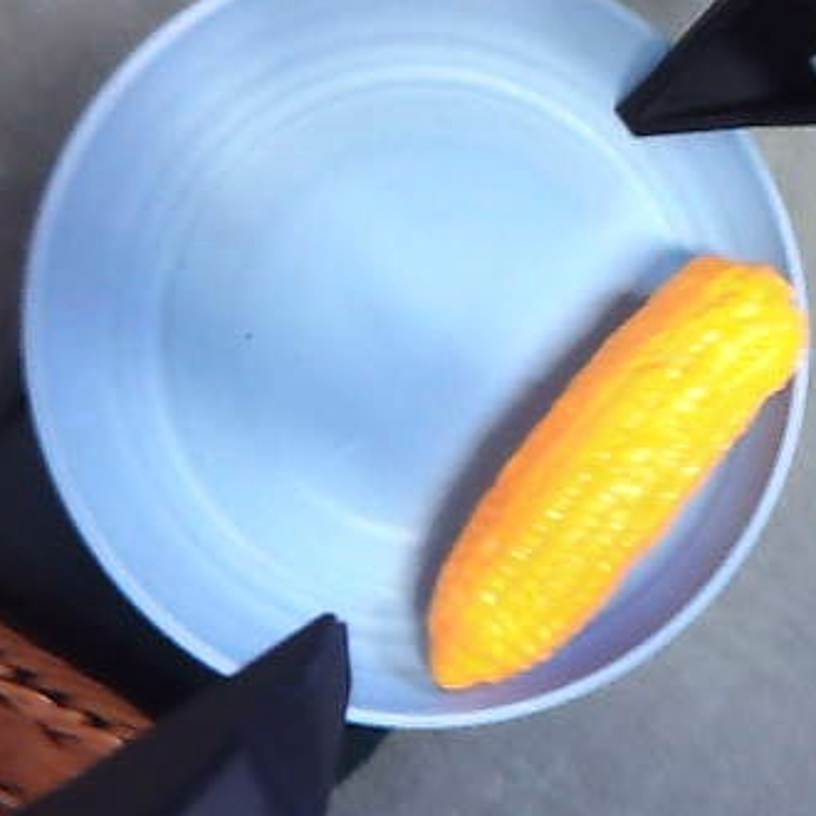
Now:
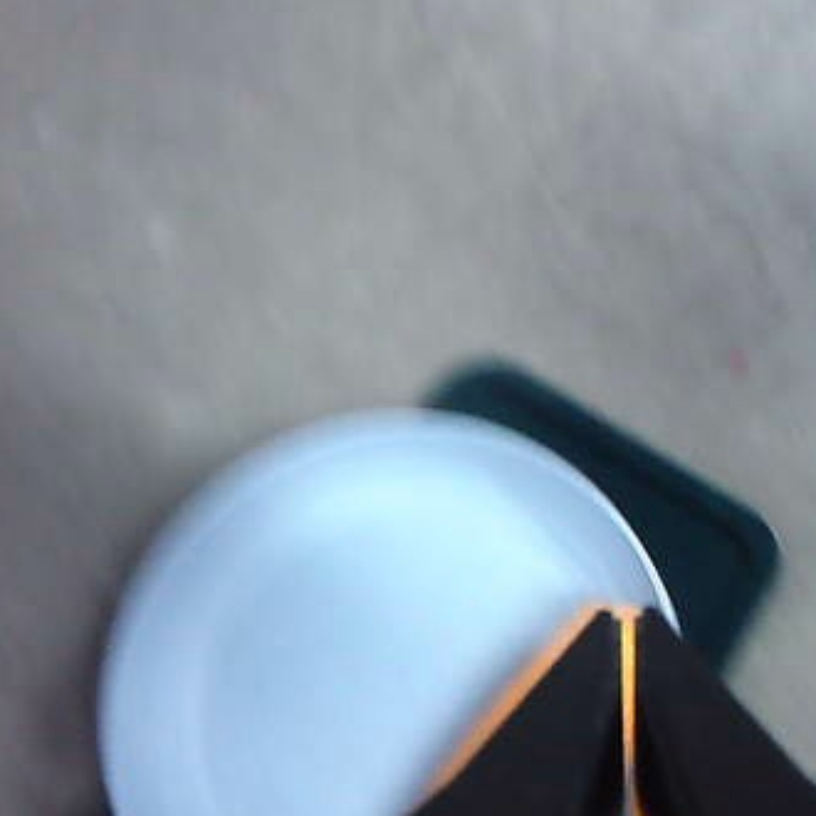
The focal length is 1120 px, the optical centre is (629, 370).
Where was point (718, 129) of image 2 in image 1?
out of view
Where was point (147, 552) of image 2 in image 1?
[32, 143]
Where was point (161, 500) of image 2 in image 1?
[47, 86]
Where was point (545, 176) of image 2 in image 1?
out of view
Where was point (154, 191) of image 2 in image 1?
out of view
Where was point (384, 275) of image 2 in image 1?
out of view
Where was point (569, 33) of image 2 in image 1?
out of view
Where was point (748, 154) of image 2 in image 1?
out of view
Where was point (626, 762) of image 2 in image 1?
on the gripper
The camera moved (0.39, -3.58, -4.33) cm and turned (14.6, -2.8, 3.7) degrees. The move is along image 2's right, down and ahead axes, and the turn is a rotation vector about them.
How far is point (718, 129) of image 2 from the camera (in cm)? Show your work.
Match in image 1: out of view, so can't triangulate
Estimated depth ≈ 59.8 cm
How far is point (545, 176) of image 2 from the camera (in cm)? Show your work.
Match in image 1: out of view, so can't triangulate
Estimated depth ≈ 56.7 cm
